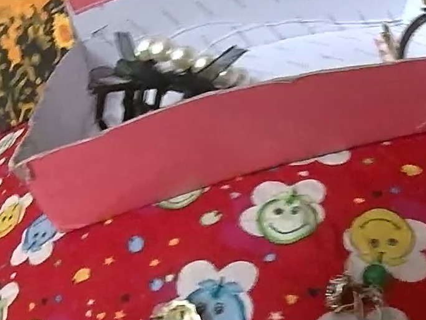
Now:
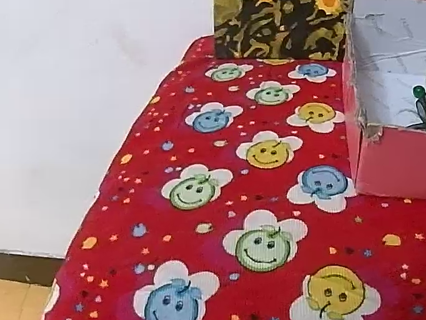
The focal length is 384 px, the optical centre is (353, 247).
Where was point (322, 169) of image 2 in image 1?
[42, 219]
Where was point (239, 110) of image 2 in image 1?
out of view
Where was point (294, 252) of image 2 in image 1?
[5, 318]
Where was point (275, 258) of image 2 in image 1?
out of view
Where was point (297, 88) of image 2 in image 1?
hidden
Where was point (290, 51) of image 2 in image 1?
hidden
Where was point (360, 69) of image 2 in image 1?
hidden
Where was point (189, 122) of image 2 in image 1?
out of view
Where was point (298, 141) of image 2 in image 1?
[32, 195]
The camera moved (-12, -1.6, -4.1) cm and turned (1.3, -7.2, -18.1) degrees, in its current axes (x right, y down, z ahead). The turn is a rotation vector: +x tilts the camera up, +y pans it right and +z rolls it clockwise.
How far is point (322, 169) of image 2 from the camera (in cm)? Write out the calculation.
Same point in image 1: (42, 219)
Lens distortion: too large to triangulate
Estimated depth ≈ 22.3 cm
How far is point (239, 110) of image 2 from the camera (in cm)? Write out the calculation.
Same point in image 1: out of view, so can't triangulate
Estimated depth ≈ 25.4 cm
